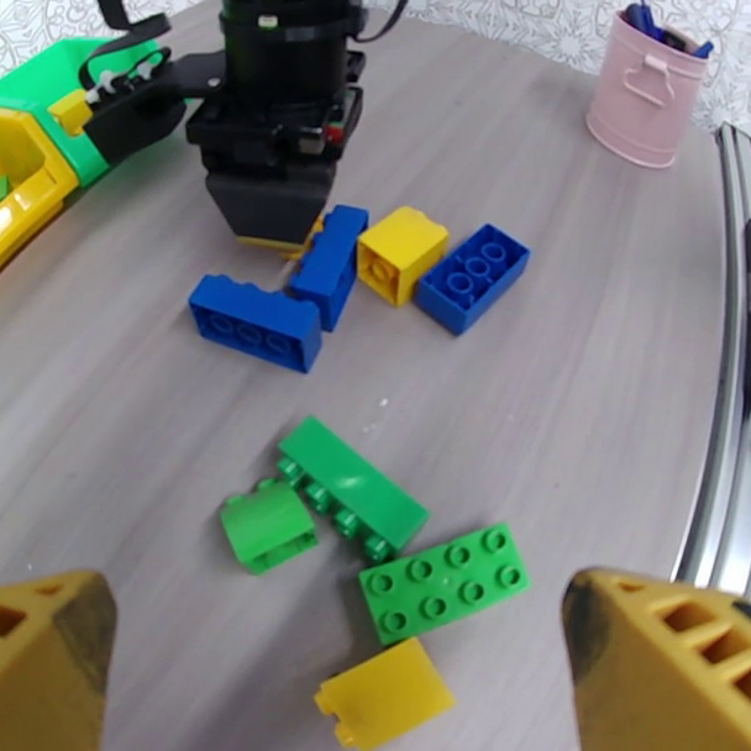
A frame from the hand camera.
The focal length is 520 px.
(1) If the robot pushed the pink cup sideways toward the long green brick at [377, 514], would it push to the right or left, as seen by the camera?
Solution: Left.
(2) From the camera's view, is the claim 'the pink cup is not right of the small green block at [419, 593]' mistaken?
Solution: Yes.
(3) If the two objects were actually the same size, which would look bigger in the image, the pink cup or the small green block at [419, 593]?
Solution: The small green block.
